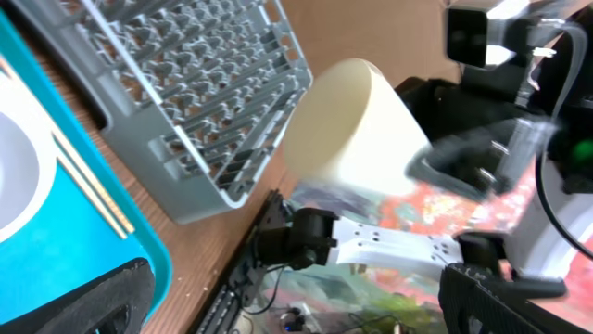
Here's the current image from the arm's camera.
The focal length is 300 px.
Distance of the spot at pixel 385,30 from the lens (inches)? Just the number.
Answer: 30.6
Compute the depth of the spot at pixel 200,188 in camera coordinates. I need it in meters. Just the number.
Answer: 0.378
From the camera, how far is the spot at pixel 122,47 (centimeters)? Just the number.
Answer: 29.7
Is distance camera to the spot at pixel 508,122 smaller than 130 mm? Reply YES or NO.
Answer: NO
